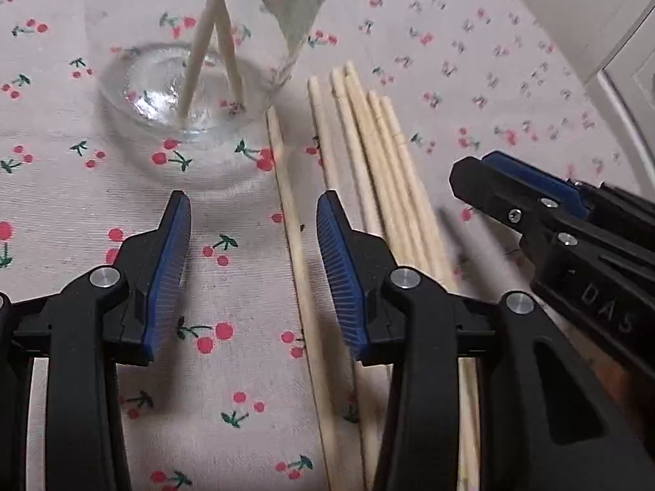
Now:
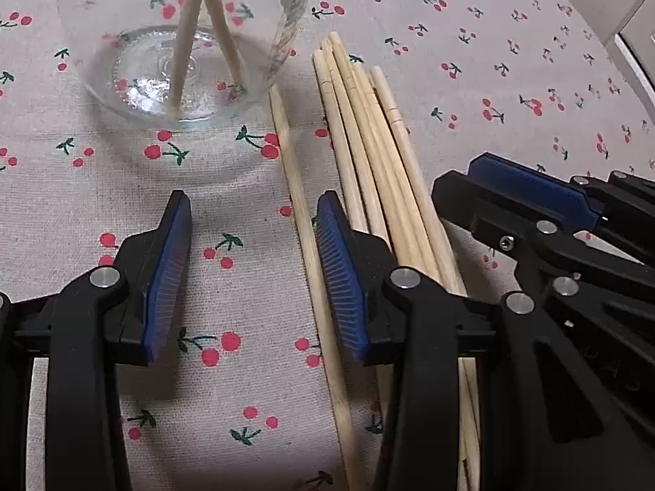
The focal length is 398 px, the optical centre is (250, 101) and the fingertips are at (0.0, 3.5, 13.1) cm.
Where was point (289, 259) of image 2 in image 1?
[278, 261]
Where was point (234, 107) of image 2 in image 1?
[234, 122]
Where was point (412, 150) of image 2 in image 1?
[410, 162]
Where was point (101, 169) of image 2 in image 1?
[112, 170]
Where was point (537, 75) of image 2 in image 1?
[513, 108]
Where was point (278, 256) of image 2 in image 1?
[268, 257]
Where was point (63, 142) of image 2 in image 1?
[77, 144]
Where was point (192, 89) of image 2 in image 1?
[197, 104]
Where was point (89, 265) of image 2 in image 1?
[95, 260]
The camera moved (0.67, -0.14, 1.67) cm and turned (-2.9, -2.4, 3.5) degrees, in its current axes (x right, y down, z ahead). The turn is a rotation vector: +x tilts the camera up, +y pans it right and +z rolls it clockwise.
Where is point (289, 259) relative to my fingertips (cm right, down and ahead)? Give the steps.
Same point in image 1: (278, 261)
Lens distortion: small
With the camera's turn undone = (278, 261) rotated by (2.9, 2.4, -3.5) degrees = (303, 236)
Shift in y = 236 − 259 = -23 px
Pixels from centre = 236 − 101 = 135 px
Depth = (focal length × move down − pixels from centre × move ahead) ÷ shift = (398 × (-0.14) − 135 × 1.67) ÷ (-23) = (-55.72 − 225.45) ÷ (-23) = -281.17 ÷ (-23) = 12.2 cm
Right of the camera ≈ 1.3 cm
Down from the camera ≈ 5.2 cm
Offset = (right, down, depth) − fingertips = (1.3, 5.2, 12.2) − (0.0, 3.5, 13.1) = (1.3, 1.7, -0.9) cm
Is that point where the fingertips would close? maybe
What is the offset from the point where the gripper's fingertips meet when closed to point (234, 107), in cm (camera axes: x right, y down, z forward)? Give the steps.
Same point in image 1: (234, 122)
Lens distortion: small
With the camera's turn undone = (234, 122) rotated by (2.9, 2.4, -3.5) degrees = (251, 102)
Shift in x = 251 − 234 = 17 px
Pixels from centre = 251 − 250 = 1 px
Depth = (focal length × move right − pixels from centre × move ahead) ÷ shift = (398 × 0.67 − 1 × 1.67) ÷ 17 = (266.66 − 1.67) ÷ 17 = 264.99 ÷ 17 = 15.6 cm
Right of the camera = (x − centre x) × depth ÷ focal length = (234 − 250) × 15.6 ÷ 398 = -0.6 cm
Down from the camera = (y − centre y) × depth ÷ focal length = (107 − 101) × 15.6 ÷ 398 = 0.2 cm
Offset = (right, down, depth) − fingertips = (-0.6, 0.2, 15.6) − (0.0, 3.5, 13.1) = (-0.6, -3.3, 2.5) cm
Is that point where the fingertips would close? no
